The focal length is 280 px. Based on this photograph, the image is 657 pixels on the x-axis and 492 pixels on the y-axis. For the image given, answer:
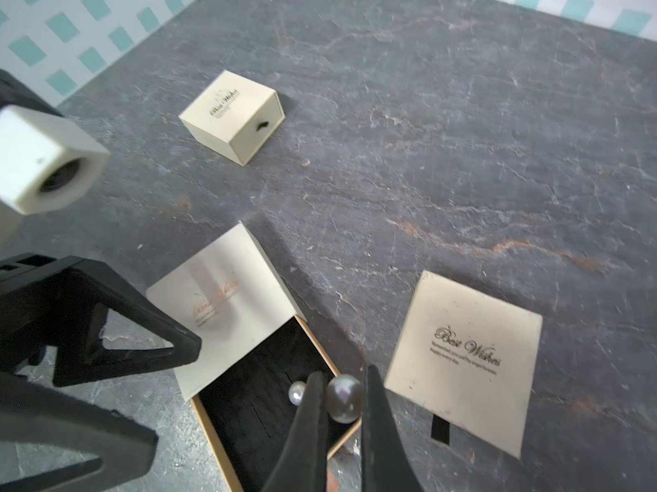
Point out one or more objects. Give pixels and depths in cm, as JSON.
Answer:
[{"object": "closed cream box", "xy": [232, 117], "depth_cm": 28.9}]

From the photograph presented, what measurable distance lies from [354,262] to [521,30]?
0.344 m

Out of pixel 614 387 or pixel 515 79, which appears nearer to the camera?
pixel 614 387

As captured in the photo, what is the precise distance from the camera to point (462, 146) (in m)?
0.273

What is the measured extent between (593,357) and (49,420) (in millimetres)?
296

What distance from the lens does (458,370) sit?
171 mm

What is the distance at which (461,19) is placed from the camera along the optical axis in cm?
34.7

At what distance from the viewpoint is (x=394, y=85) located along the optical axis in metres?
0.321

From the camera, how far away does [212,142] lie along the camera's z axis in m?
0.304

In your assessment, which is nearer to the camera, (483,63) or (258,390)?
(258,390)

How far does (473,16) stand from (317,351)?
427mm

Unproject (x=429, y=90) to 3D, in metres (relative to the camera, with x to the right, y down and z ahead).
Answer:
(0.116, -0.167, 0.309)

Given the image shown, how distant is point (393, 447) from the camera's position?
0.064m

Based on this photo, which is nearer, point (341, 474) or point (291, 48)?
point (341, 474)

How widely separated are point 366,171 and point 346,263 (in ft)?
0.309

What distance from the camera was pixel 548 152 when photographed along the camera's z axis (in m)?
0.256

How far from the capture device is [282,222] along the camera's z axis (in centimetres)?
27.4

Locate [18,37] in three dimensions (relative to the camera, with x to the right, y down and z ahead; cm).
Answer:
(-45.2, -28.5, 40.8)
